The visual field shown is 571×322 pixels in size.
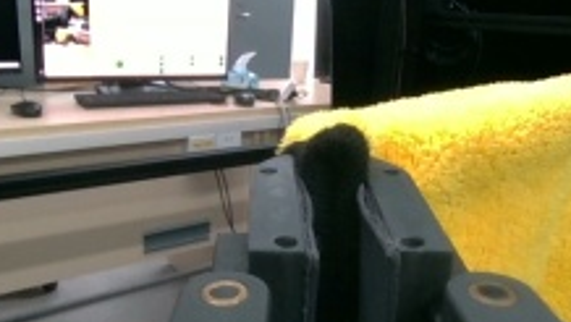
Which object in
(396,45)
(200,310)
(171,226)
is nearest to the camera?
(200,310)

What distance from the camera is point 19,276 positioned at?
54.27 inches

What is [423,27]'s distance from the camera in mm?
1498

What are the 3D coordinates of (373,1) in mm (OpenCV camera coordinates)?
(220, -404, 1455)

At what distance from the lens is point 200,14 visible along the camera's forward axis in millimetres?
1793

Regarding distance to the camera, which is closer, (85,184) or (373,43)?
(85,184)

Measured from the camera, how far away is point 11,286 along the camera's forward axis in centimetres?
137.2

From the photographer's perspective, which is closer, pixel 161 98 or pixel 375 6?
pixel 375 6

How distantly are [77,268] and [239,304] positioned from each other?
152.4 cm

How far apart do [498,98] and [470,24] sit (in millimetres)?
1370

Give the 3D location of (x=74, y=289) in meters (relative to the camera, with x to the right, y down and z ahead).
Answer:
(-0.763, 0.464, 2.016)

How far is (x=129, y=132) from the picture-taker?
4.682ft

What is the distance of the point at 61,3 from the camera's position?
159.1cm

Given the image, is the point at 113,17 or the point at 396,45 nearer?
the point at 396,45

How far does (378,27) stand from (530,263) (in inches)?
54.23

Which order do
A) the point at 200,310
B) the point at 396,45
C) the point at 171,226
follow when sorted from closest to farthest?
1. the point at 200,310
2. the point at 396,45
3. the point at 171,226

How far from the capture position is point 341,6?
4.735 feet

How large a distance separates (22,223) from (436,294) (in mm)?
1448

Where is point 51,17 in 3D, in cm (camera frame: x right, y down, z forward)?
(-66.4, -40.6, 159.0)

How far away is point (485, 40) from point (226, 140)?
72.8 cm

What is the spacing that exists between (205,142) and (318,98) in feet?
1.676

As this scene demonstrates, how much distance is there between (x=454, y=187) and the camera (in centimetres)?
13.3

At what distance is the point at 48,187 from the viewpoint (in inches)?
40.37
